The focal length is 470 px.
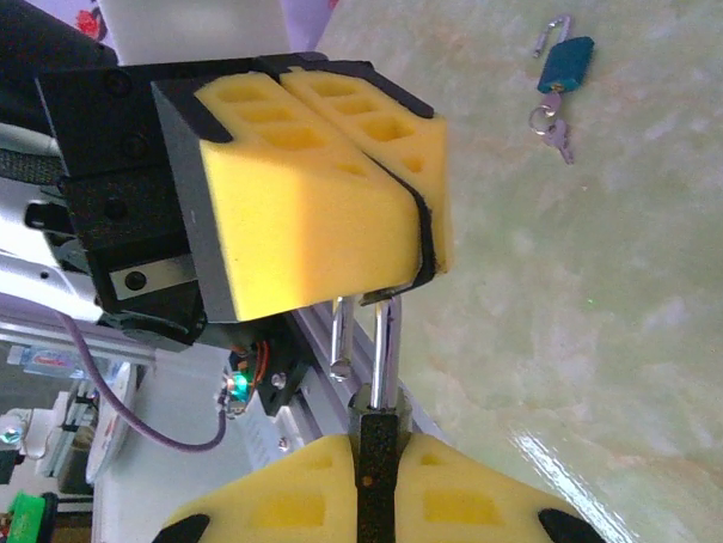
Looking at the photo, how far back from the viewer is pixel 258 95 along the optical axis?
10.1 cm

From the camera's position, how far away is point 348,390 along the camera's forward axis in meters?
0.328

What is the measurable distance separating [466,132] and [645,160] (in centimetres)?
12.5

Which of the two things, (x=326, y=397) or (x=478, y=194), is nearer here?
(x=478, y=194)

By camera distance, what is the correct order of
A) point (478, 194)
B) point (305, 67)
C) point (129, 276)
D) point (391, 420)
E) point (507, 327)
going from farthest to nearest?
point (478, 194) > point (507, 327) > point (129, 276) > point (305, 67) > point (391, 420)

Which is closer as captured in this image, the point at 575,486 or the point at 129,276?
the point at 129,276

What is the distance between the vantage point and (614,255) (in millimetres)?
203

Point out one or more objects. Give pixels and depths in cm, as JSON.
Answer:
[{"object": "key", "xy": [558, 133], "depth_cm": 24.5}, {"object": "blue padlock", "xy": [563, 65], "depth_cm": 24.6}]

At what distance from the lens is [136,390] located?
2.516 feet

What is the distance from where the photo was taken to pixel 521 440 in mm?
211

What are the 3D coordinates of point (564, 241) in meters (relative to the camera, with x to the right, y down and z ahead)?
(0.099, -0.015, 0.225)

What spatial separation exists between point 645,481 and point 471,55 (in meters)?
0.280

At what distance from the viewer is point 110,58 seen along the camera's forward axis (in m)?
0.177

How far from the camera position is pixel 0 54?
0.153 m

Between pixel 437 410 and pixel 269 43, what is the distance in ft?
0.651

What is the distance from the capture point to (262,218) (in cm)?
8.0

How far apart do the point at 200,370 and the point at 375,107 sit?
53.2cm

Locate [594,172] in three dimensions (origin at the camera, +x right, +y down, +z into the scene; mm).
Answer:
(112, -48, 223)
